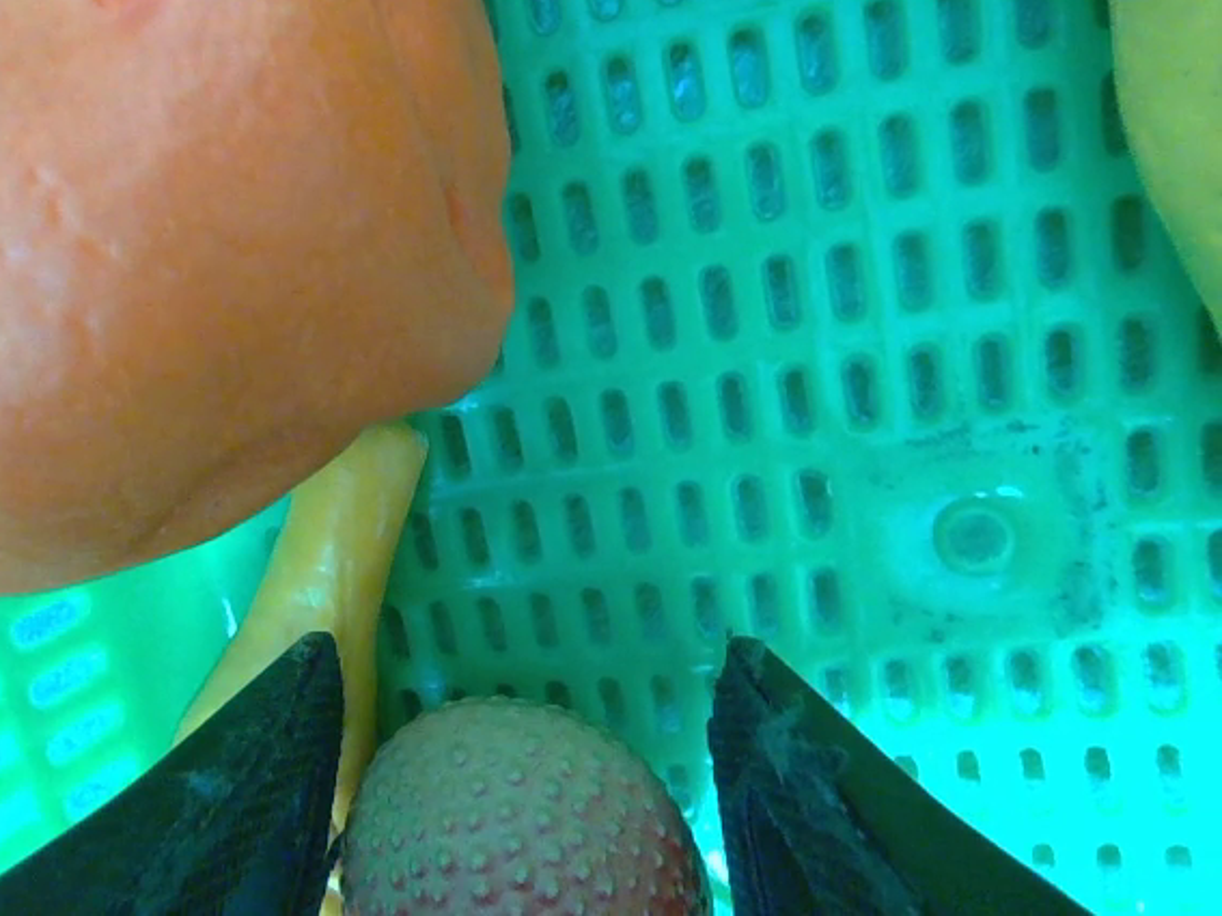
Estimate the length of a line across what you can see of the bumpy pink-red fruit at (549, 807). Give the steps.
True size ≈ 3.2 cm
Opposite edges: (358, 807), (675, 807)
Size in pixels = 675 − 358 = 317 px
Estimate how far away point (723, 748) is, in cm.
8.6
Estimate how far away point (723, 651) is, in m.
0.100
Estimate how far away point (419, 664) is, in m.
0.109
